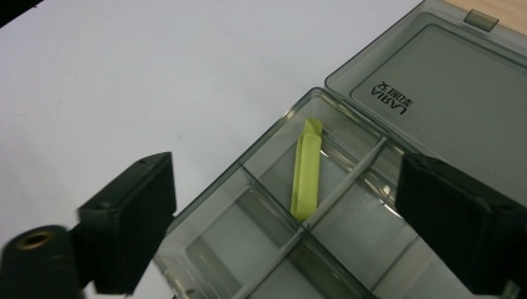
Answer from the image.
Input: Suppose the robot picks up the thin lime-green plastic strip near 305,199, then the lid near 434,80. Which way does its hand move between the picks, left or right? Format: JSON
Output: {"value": "right"}
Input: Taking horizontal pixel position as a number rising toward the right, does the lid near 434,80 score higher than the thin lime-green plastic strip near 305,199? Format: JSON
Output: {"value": "yes"}
